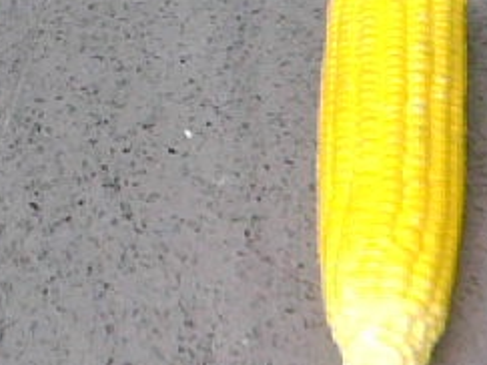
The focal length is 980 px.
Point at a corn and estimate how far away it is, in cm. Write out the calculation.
Location: (393, 81)
Edges: (319, 184), (463, 186)
Size in pixels = √((463 − 319)² + (186 − 184)²) = 144 px
True size ≈ 4.5 cm
Depth = focal length × true size ÷ size in pixels = 980 × 4.5 ÷ 144 = 30.6 cm
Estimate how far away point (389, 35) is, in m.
0.32
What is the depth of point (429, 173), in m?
0.30
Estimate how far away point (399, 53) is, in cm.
31.7
